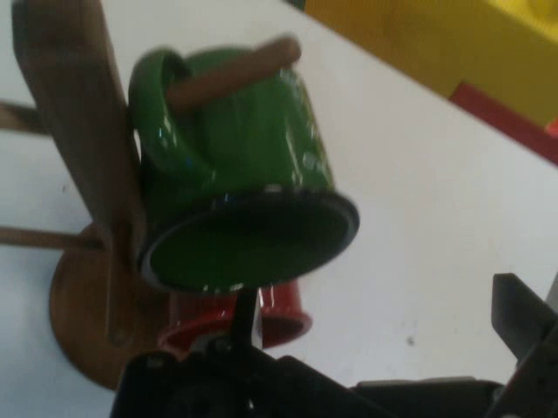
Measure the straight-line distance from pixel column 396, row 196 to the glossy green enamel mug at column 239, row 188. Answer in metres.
About 0.336 m apart.

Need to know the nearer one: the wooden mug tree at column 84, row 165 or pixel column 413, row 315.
The nearer one is the wooden mug tree at column 84, row 165.

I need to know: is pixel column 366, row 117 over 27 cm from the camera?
yep

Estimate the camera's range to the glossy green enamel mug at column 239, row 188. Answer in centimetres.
18.3 cm or so.

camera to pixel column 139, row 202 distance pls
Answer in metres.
Somewhere near 0.225 m.

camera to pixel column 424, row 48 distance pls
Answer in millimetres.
Approximately 883 mm.

